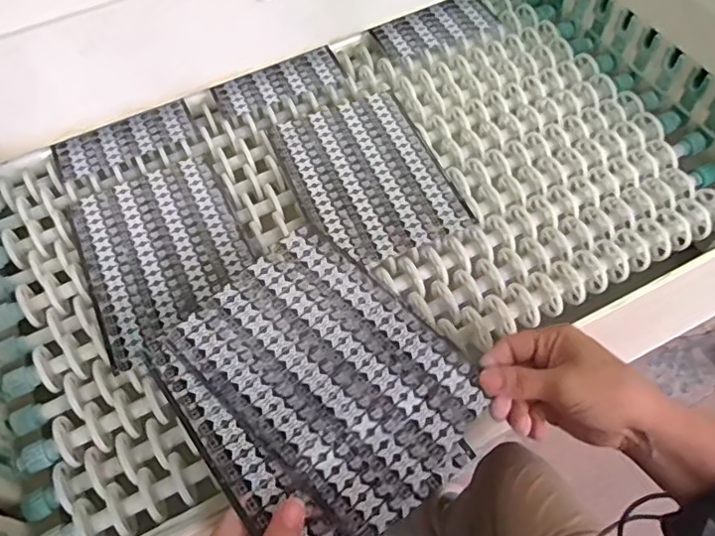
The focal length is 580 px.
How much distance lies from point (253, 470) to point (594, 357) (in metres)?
0.235

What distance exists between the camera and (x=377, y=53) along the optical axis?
676 millimetres

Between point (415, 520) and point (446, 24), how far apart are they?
3.311ft

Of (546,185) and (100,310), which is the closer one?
(100,310)

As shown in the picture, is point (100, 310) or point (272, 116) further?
point (272, 116)

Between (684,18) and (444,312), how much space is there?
37.5cm

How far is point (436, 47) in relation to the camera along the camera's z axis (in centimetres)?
66.3

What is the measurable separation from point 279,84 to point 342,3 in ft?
0.354

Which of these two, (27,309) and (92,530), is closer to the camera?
(92,530)

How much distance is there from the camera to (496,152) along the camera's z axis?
584 millimetres

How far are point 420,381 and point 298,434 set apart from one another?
9.0 centimetres

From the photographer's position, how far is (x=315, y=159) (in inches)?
22.73

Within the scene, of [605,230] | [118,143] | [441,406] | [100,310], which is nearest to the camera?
[441,406]

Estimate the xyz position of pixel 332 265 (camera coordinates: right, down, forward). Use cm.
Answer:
(-1.9, -0.2, 44.0)

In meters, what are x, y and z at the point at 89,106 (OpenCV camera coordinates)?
(-0.273, -0.164, 0.587)

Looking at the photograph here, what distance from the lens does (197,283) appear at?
505mm

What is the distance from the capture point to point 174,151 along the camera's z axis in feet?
2.002

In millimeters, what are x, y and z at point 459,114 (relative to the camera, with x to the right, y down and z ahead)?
(108, -163, 613)

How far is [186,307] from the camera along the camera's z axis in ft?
1.620

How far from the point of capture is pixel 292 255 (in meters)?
0.444

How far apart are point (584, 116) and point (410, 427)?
1.329ft

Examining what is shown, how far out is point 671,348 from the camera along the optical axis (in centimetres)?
144.6

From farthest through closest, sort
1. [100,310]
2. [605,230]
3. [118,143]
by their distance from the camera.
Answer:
[118,143], [605,230], [100,310]
